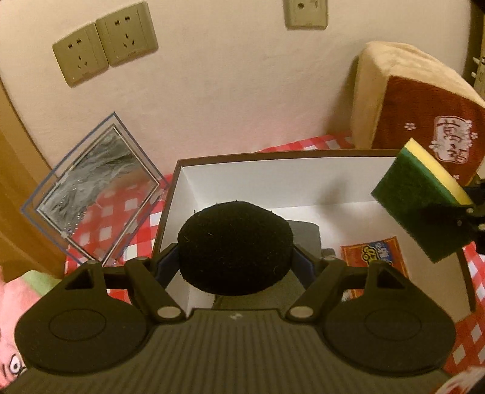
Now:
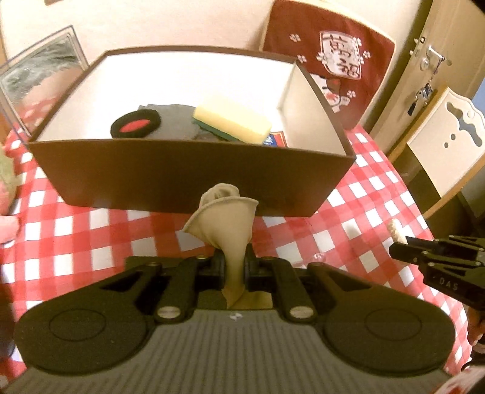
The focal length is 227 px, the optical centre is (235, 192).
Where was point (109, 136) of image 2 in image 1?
hidden
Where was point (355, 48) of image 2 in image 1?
[466, 132]
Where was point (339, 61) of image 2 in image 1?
[449, 147]
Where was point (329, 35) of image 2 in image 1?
[444, 120]
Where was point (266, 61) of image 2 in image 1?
[381, 159]
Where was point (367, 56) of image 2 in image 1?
[474, 137]
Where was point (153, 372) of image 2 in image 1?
on the gripper
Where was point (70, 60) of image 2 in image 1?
[126, 161]
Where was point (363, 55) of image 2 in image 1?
[471, 137]
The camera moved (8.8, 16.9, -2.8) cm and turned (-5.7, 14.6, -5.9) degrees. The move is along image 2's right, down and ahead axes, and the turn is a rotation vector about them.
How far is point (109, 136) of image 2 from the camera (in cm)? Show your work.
In image 1: hidden, so can't triangulate
Depth by eye ≈ 33.1 cm
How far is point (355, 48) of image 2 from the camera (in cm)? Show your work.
In image 1: (466, 132)
Lens distortion: too large to triangulate
Depth by eye ≈ 29.0 cm
